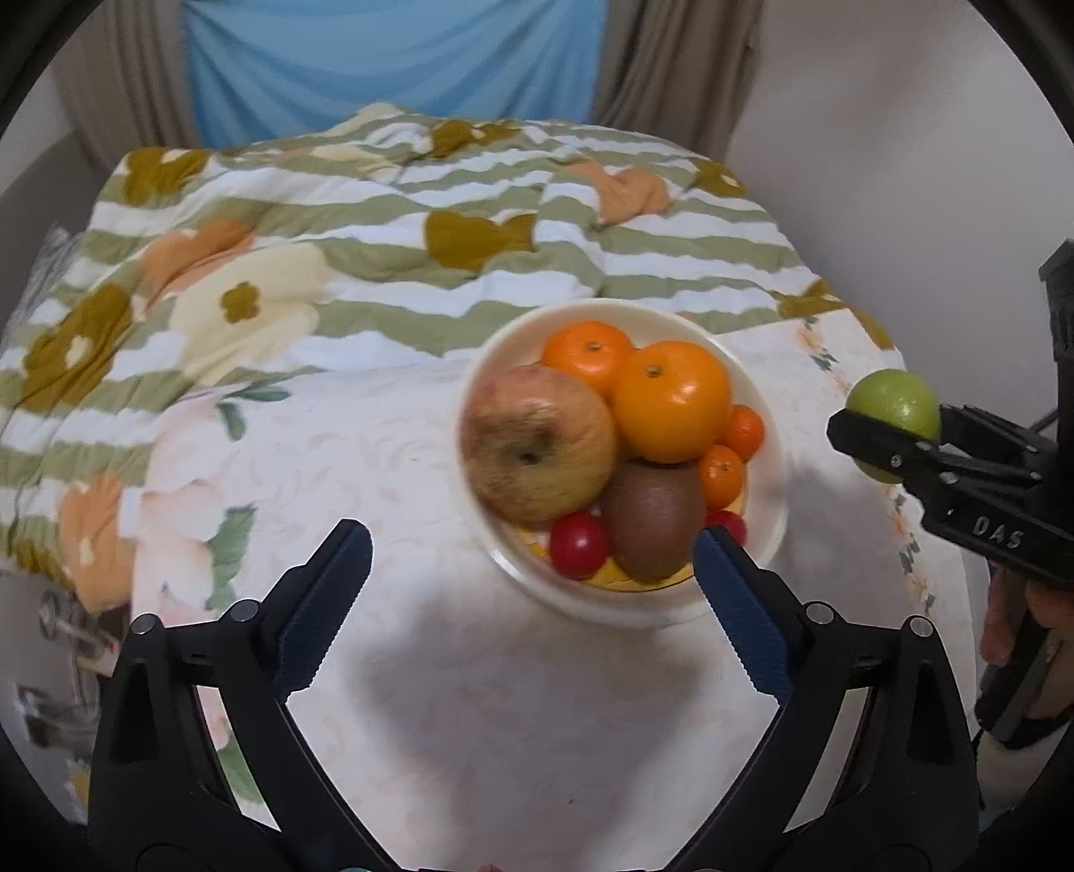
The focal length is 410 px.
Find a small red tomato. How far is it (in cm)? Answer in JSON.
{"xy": [579, 544], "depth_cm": 18.2}
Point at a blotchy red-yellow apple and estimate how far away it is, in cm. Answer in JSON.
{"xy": [538, 443], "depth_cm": 16.6}
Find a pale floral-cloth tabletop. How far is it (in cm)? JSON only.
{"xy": [430, 705], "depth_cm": 15.9}
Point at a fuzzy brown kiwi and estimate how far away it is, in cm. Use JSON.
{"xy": [652, 520], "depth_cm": 17.9}
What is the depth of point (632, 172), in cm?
76.5
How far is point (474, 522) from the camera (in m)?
0.179
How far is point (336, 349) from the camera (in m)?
0.477
